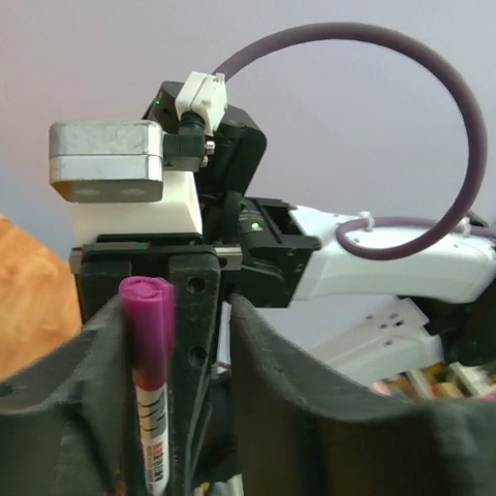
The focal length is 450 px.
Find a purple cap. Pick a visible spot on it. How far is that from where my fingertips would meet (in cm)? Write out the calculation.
Where the fingertips would meet: at (181, 304), depth ≈ 14.9 cm
Purple cap: at (146, 293), depth ≈ 13.0 cm
Forward = object depth − fingertip depth = 13.0 − 14.9 = -1.9 cm
Right of the fingertips ≈ -1.0 cm
Down from the fingertips ≈ -0.5 cm
Total distance = √(forward² + right² + down²) = √((-1.9)² + (-1.0)² + (-0.5)²) = 2.2 cm
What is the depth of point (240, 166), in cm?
27.0
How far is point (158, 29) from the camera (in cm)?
60.4
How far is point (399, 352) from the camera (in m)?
0.417
